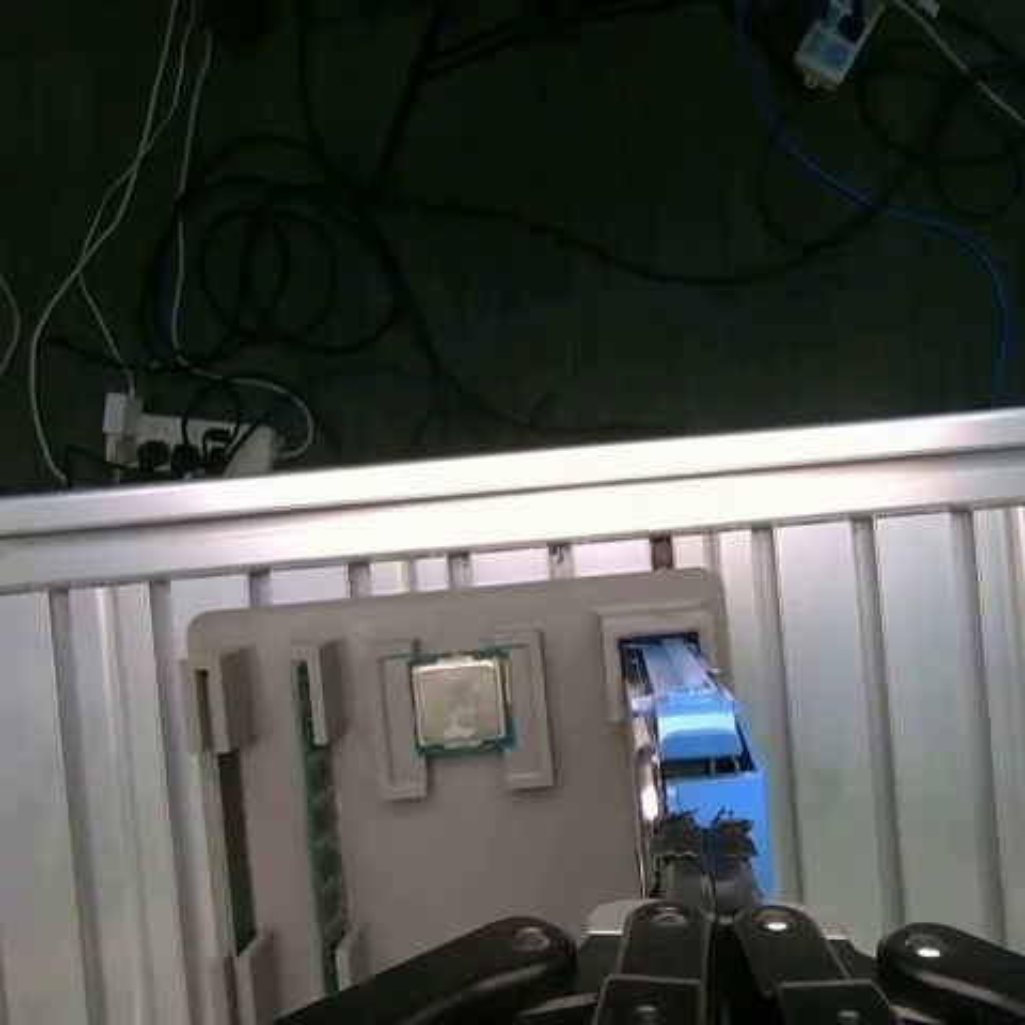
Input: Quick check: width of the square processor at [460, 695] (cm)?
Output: about 3.4 cm
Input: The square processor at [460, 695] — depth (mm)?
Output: about 310 mm
